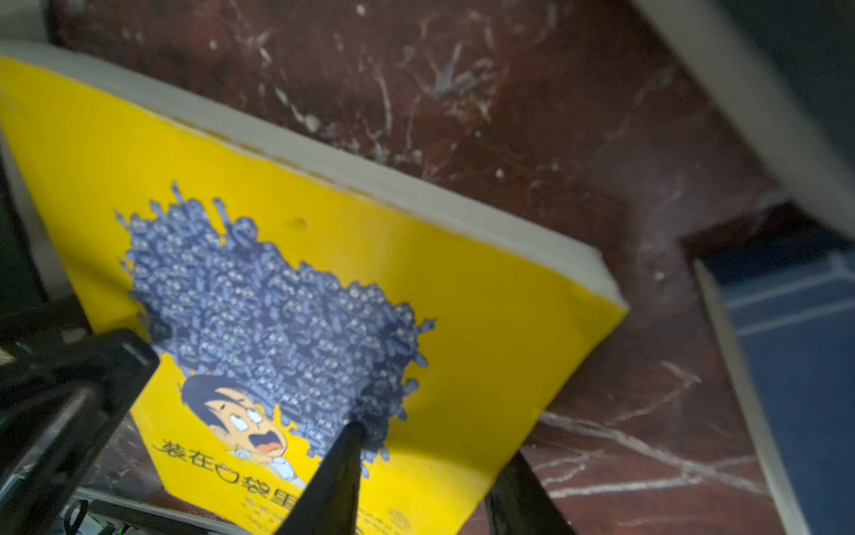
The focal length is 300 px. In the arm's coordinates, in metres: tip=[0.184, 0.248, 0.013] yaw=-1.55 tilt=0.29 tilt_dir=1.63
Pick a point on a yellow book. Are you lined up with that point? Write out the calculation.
Yellow book: at (463, 300)
Going straight down, the gripper lands at: (421, 434)
Error right in the picture: about 0.010 m
Error up in the picture: about 0.055 m
Picture right, in the arm's axes = (cos(yaw), sin(yaw)) = (cos(-1.55), sin(-1.55)) = (0.021, -1.000)
Picture up, in the arm's axes = (-sin(yaw), cos(yaw)) = (1.000, 0.021)
Move = error right * picture right + error up * picture up = 0.010 * (0.021, -1.000) + 0.055 * (1.000, 0.021) = (0.055, -0.009) m
Goal = tip + move = (0.184, 0.248) + (0.055, -0.009) = (0.239, 0.239) m
Length of the move = sqrt(0.055^2 + (-0.009)^2) = 0.056 m
Lined up (within 0.02 m)? 0.056 >= 0.02, so no
